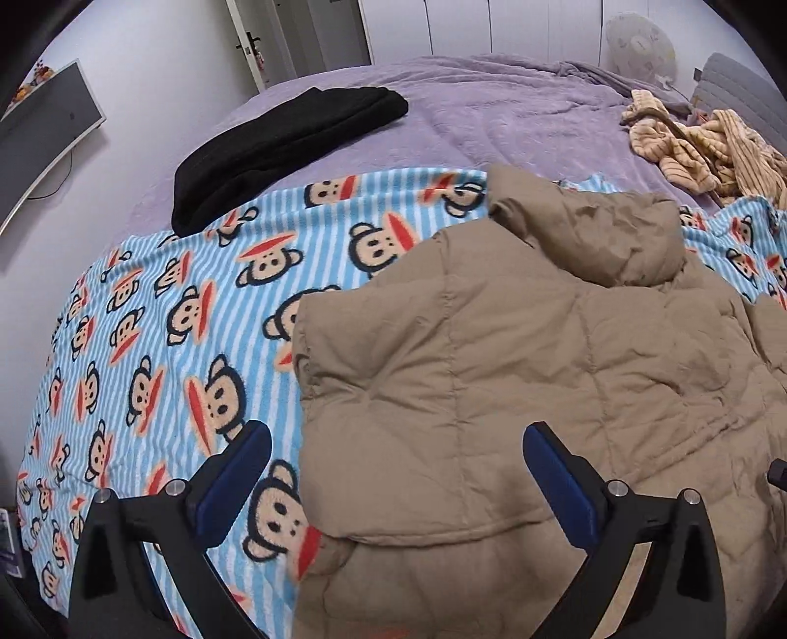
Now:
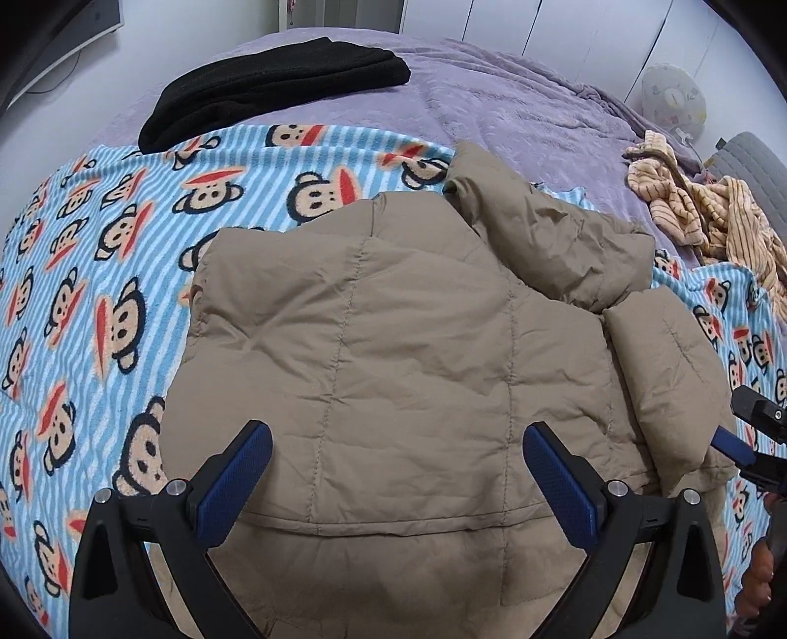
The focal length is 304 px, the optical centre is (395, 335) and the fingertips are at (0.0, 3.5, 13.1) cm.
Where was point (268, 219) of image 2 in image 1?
[339, 276]
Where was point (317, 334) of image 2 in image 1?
[430, 372]
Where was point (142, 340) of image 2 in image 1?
[247, 411]
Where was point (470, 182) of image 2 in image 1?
[513, 202]
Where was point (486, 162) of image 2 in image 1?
[521, 180]
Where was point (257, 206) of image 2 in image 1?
[322, 266]
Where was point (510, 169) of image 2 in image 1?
[534, 176]
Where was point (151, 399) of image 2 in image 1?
[272, 464]
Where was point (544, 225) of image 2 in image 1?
[584, 224]
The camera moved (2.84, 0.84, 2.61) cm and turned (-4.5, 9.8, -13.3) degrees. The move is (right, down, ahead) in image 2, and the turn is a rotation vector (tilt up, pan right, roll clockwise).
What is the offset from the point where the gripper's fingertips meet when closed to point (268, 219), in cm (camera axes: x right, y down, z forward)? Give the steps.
Match in image 1: (339, 276)
Lens distortion: too large to triangulate
Depth by eye ≈ 23.4 cm
Right of the camera ≈ -11.0 cm
Down from the camera ≈ -10.1 cm
Offset = (right, down, depth) - fingertips = (-11.0, -10.1, 23.4) - (0.0, 3.5, 13.1) = (-11.0, -13.6, 10.3) cm
Between the fingers? no
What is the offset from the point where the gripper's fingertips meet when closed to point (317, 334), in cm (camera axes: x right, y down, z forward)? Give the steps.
Match in image 1: (430, 372)
Lens distortion: small
With the camera's turn undone = (430, 372) rotated by (4.5, -9.8, 13.3) degrees = (372, 349)
Shift in x = 372 - 317 = 55 px
Pixels from centre = 372 - 395 = -23 px
Depth = (focal length × move right - pixels from centre × move ahead) / shift = (304 × 2.84 - (-23) × 2.61) / 55 = (863.36 - (-60.03)) / 55 = 923.39 / 55 = 16.8 cm
Right of the camera = (x - centre x) × depth / focal length = (317 - 395) × 16.8 / 304 = -4.3 cm
Down from the camera = (y - centre y) × depth / focal length = (334 - 335) × 16.8 / 304 = -0.1 cm
Offset = (right, down, depth) - fingertips = (-4.3, -0.1, 16.8) - (0.0, 3.5, 13.1) = (-4.3, -3.6, 3.7) cm
Between the fingers? no
